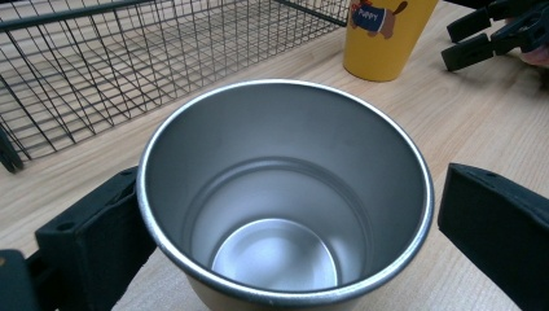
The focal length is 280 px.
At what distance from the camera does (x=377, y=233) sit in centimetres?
9.9

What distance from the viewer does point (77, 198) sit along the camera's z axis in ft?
0.529

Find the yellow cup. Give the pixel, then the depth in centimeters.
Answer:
(381, 39), 23.9 centimeters

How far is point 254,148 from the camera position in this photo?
0.395ft

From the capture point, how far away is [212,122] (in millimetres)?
102

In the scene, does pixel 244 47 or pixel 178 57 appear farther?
pixel 244 47

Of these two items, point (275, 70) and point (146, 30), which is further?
point (146, 30)

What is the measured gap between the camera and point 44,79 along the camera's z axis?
240mm

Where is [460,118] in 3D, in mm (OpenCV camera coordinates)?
(158, -32, 238)

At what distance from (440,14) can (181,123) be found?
18.93 inches

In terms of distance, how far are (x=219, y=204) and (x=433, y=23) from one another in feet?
1.368

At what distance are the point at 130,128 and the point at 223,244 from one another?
0.125 m

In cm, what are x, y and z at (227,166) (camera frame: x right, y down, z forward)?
(-2.0, 0.4, 11.8)

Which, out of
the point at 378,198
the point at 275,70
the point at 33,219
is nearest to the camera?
the point at 378,198

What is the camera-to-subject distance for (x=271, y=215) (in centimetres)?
14.1

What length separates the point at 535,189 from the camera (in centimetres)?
18.6

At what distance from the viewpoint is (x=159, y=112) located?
0.221 m

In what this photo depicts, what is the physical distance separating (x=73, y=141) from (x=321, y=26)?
0.997 ft
